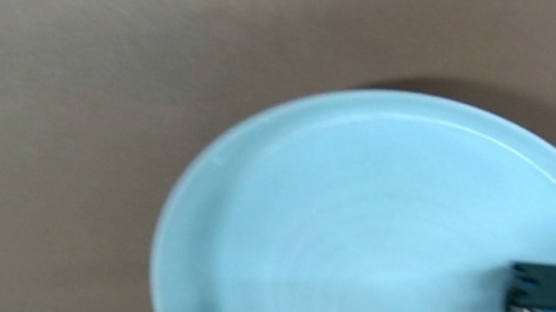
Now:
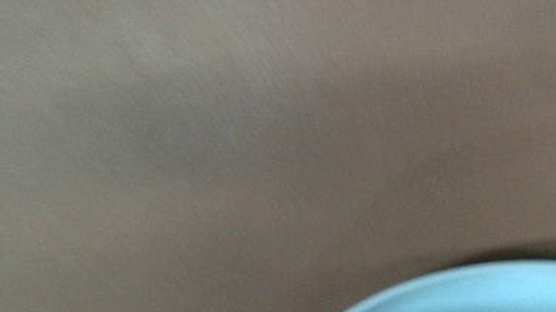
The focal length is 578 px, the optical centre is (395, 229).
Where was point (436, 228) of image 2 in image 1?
[296, 76]
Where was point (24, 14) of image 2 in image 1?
out of view
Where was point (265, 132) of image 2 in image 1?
out of view
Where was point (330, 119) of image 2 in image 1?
out of view
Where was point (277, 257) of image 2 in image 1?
[167, 110]
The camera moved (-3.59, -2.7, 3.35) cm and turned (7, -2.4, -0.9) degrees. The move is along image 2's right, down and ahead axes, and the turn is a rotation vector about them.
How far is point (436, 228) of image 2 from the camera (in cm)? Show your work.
In image 1: (296, 76)
Lens distortion: small
Corrected for the turn = (296, 76) rotated by (-7, 2.4, 0.9) degrees = (325, 149)
Disparity in x = 325 - 436 = -111 px
Pixels from centre = 325 - 395 = -70 px
Depth = (focal length * move right - pixels from centre * move ahead) / disparity = (578 * (-3.59) - (-70) * 3.35) / (-111) = (-2075.02 - (-234.5)) / (-111) = -1840.52 / (-111) = 16.6 cm
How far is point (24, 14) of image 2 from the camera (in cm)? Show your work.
In image 1: out of view, so can't triangulate
Depth by eye ~ 17.1 cm
